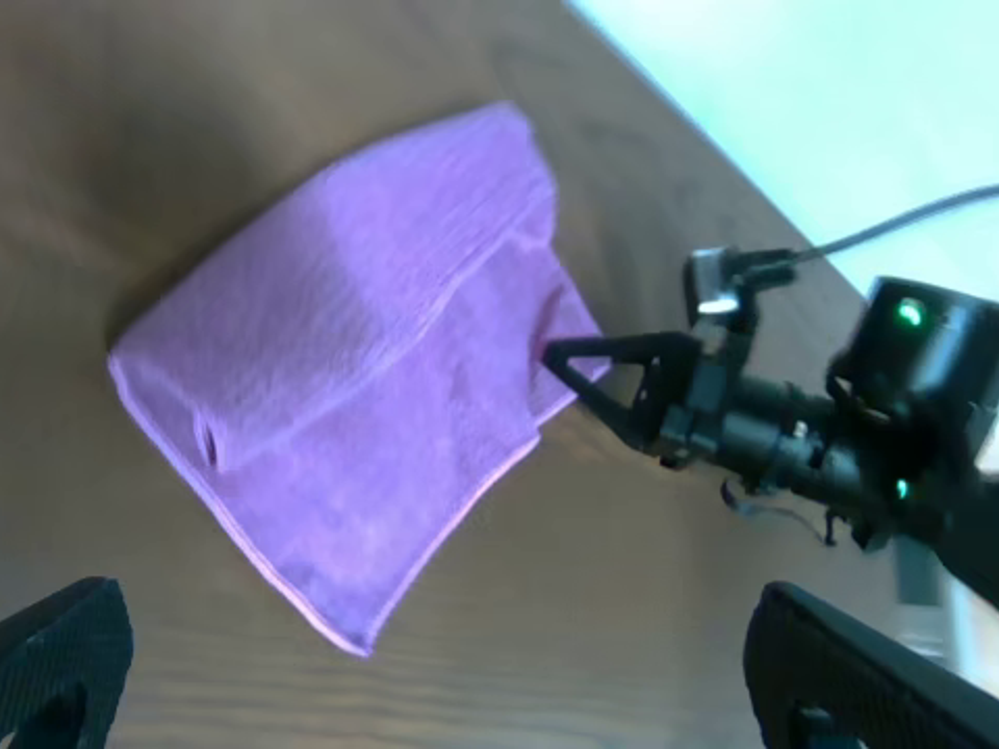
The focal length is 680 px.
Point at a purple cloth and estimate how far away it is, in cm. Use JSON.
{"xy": [336, 385], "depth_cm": 30.6}
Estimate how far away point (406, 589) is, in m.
0.341
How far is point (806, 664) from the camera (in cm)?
8.0
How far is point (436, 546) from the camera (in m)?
0.352
